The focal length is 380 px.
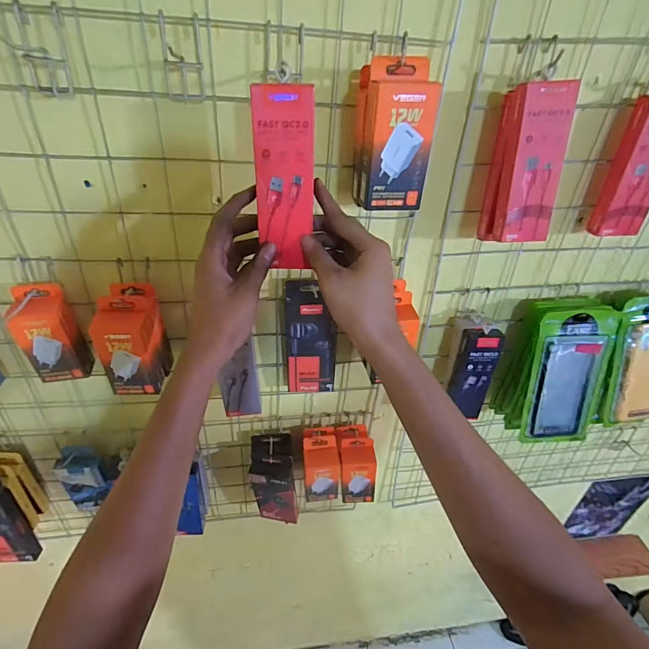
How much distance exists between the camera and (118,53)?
355mm

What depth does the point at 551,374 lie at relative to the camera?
0.570 meters

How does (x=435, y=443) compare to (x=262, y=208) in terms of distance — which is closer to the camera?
(x=435, y=443)

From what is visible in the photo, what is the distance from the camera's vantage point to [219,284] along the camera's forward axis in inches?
13.25

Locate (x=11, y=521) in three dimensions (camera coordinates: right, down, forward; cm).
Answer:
(-46.9, 29.4, 54.2)

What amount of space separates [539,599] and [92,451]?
1.973ft

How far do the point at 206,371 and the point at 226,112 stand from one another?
0.263 meters

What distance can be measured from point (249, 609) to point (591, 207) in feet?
4.030

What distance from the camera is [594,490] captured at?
0.970 metres

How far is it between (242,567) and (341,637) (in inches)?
23.68

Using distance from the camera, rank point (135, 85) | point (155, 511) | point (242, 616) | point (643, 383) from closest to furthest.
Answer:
point (155, 511) → point (135, 85) → point (643, 383) → point (242, 616)

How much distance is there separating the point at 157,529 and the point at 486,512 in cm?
27.1

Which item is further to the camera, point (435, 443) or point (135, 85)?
point (135, 85)

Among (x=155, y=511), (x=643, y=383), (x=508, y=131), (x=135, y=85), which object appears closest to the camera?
(x=155, y=511)

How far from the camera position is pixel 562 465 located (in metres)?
0.857

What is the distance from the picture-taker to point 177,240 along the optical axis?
1.469 ft

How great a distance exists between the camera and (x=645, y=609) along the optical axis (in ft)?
4.716

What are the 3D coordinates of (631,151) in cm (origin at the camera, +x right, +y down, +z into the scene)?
(34.7, -19.5, 45.3)

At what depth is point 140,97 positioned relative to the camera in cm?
37.2

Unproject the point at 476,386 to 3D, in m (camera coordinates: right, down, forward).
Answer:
(0.224, 0.093, 0.572)

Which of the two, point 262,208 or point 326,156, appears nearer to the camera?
point 262,208

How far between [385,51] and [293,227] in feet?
0.679

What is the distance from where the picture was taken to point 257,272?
1.162 feet
